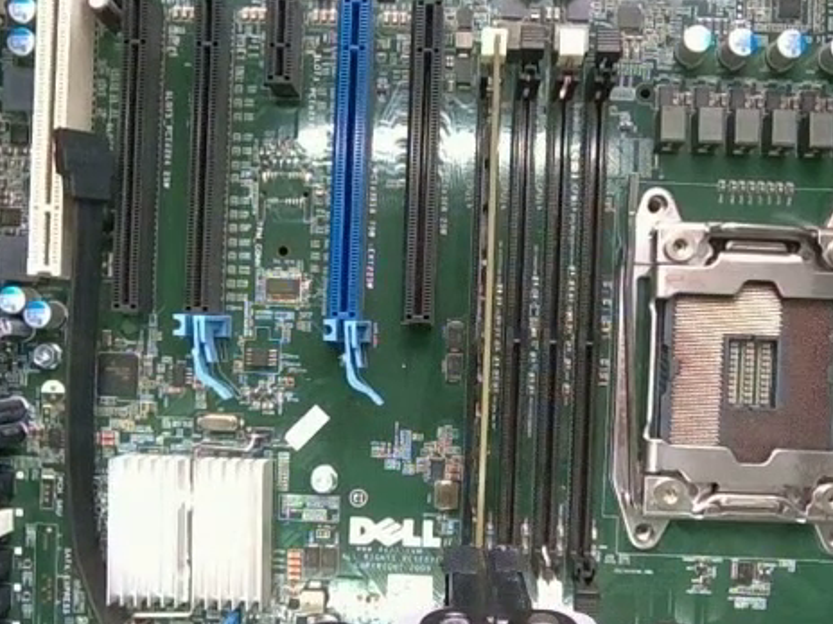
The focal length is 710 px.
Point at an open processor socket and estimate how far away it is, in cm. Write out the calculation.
Location: (754, 370)
Edges: (745, 519), (756, 225)
Apparent size = sqrt((756 - 745)^2 + (519 - 225)^2) = 294 px
Actual size: about 8.3 cm
Distance = focal length * actual size / apparent size = 710 * 8.3 / 294 = 20.0 cm
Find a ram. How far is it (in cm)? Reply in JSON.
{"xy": [489, 273], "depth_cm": 19.9}
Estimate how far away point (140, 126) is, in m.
0.198
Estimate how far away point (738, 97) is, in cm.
20.2
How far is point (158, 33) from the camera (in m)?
0.203
